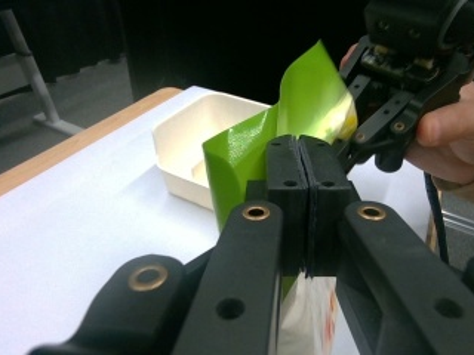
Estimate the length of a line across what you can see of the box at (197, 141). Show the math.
Physical size ≈ 16.0 cm
Edge pixels: (169, 192), (224, 94)
Apparent size = √((224 − 169)² + (192 − 94)²) = 112 px
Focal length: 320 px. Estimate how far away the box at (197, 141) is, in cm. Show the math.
Depth = focal length × physical size ÷ apparent size = 320 × 16.0 ÷ 112 = 45.7 cm
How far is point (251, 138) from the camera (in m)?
0.126
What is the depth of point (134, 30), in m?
1.319
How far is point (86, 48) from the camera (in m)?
2.210
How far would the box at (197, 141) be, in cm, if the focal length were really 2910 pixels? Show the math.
Depth = focal length × physical size ÷ apparent size = 2910 × 16.0 ÷ 112 = 415.7 cm
